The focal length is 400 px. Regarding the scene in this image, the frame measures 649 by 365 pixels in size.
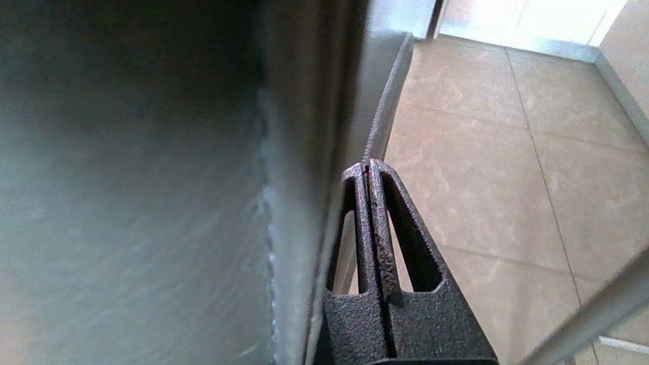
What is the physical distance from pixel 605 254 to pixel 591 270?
0.081 metres

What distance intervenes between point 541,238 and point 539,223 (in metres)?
0.054

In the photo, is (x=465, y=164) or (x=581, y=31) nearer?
(x=465, y=164)

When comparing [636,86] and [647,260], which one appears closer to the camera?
[647,260]

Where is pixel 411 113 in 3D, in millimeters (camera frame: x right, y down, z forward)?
(315, -247, 1416)

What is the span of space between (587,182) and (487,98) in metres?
0.501

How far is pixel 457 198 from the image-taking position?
111.4 centimetres

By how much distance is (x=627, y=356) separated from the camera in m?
0.808

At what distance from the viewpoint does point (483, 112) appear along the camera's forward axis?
1465mm

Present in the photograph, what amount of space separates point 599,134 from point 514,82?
398 millimetres

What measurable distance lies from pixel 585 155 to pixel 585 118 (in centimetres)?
26.3

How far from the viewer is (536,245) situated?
101.2 centimetres

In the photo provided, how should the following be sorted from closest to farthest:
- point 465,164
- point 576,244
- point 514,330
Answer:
point 514,330 < point 576,244 < point 465,164

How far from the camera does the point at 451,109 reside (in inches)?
57.65

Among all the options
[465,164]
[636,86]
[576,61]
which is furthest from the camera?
[576,61]

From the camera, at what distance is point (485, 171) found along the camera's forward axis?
1.216 meters

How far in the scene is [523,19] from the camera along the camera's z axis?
5.600 ft

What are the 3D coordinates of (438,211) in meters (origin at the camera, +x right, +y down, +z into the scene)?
(0.311, 0.080, 1.069)

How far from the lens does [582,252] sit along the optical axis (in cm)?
100.9

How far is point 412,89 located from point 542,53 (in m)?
0.751

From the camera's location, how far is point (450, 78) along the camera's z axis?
1.634m

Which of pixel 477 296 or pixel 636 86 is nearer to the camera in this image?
pixel 477 296

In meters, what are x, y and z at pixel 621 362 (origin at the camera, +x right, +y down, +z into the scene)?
(0.622, 0.379, 0.795)
